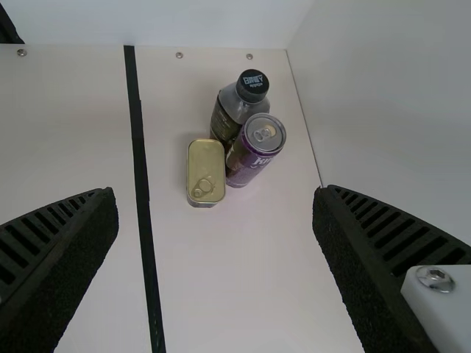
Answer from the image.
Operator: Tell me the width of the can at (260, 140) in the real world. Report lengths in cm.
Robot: Maybe 5.0 centimetres.
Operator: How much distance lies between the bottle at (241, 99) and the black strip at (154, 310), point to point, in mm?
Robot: My estimate is 311 millimetres.
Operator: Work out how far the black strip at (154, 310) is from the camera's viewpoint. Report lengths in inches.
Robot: 15.7 inches.
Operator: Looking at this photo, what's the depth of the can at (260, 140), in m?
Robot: Depth: 0.351 metres.
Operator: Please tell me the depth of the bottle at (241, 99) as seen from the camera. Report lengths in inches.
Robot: 14.7 inches or so.
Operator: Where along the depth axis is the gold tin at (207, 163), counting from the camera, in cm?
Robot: The camera is 43.6 centimetres from the gold tin at (207, 163).
